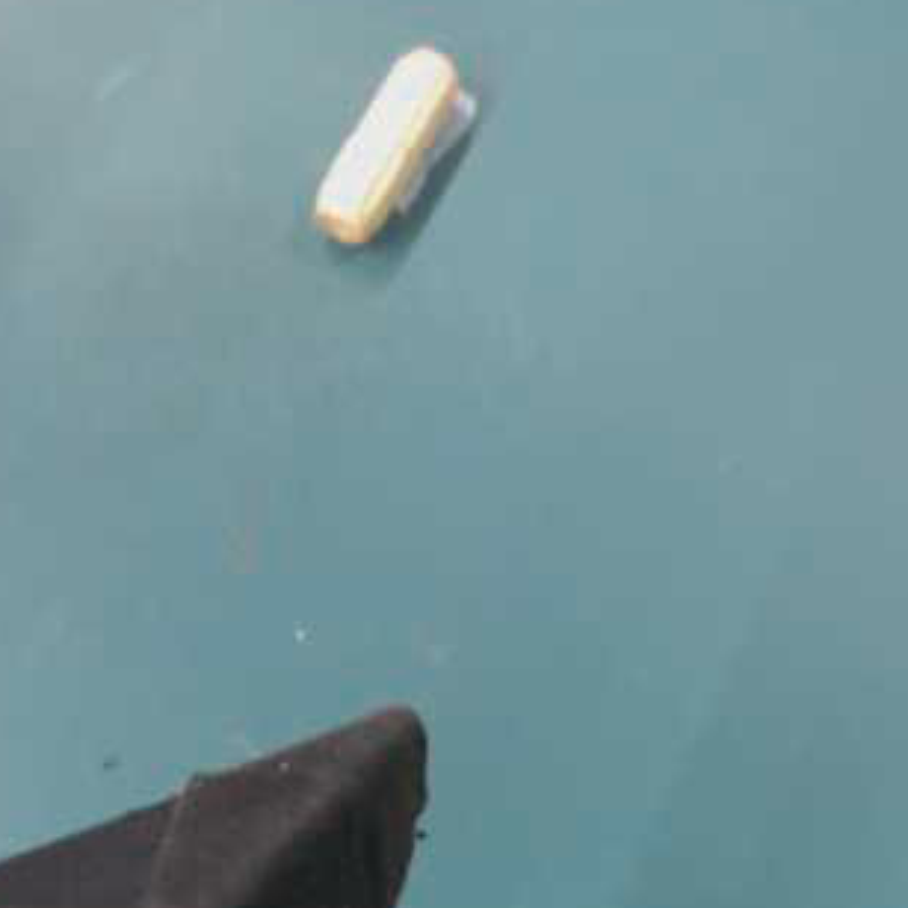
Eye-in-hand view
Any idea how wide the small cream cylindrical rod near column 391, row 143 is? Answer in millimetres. approx. 10 millimetres
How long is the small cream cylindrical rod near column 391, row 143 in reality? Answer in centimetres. approx. 2.5 centimetres
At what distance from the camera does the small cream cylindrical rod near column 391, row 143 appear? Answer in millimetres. approx. 215 millimetres
